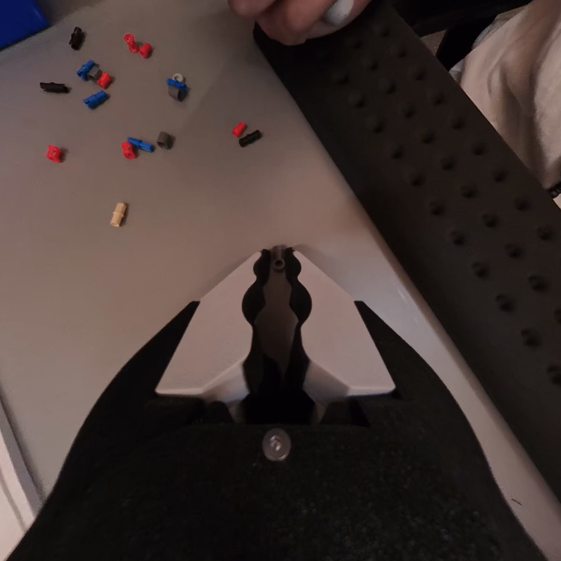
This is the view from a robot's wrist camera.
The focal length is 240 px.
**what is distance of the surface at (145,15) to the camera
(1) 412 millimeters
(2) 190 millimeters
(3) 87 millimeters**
2

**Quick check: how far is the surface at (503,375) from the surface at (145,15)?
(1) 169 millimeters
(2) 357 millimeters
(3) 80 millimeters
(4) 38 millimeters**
2

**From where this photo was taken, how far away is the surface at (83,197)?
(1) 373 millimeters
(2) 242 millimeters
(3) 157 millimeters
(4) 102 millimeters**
3

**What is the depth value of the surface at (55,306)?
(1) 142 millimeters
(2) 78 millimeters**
1

